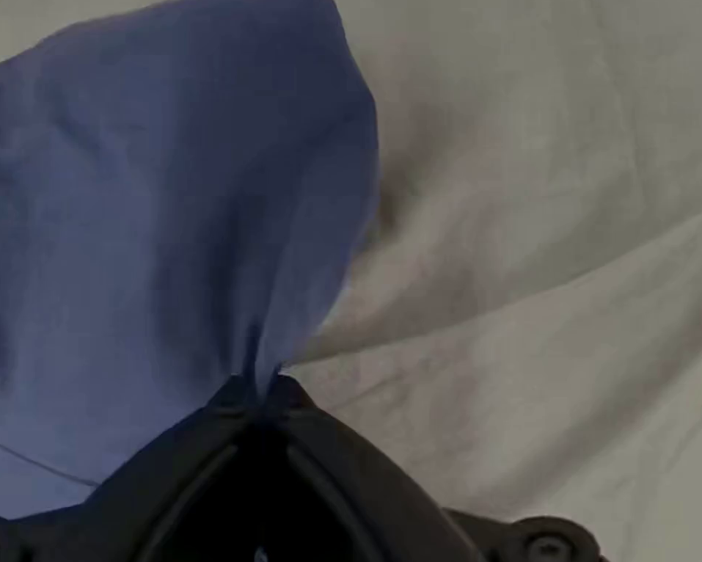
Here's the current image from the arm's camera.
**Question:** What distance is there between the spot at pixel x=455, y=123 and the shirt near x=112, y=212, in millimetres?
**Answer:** Around 122 mm

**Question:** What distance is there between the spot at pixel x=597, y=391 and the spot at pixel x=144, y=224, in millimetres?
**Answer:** Around 170 mm

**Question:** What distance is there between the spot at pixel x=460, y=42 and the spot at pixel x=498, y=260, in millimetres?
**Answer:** Around 84 mm

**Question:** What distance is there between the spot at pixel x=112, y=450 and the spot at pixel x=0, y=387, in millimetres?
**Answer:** Around 51 mm

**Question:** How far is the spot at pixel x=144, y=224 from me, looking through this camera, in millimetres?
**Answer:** Around 119 mm

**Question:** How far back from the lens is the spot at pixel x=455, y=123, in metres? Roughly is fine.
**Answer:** Around 0.14 m

